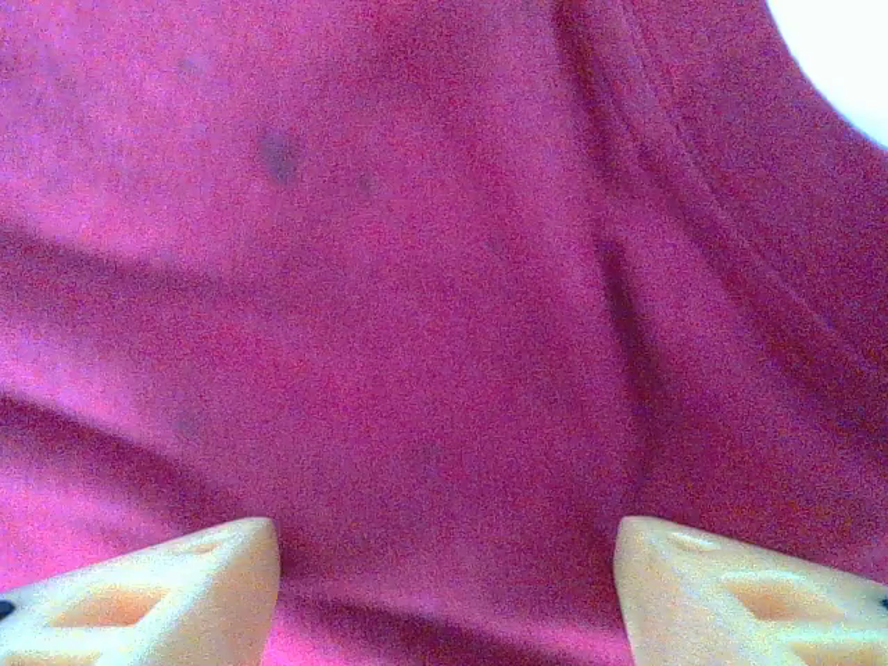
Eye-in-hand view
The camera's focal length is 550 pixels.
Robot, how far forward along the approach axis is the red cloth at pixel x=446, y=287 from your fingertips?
23 mm
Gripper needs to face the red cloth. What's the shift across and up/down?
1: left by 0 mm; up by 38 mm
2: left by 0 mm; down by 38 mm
1
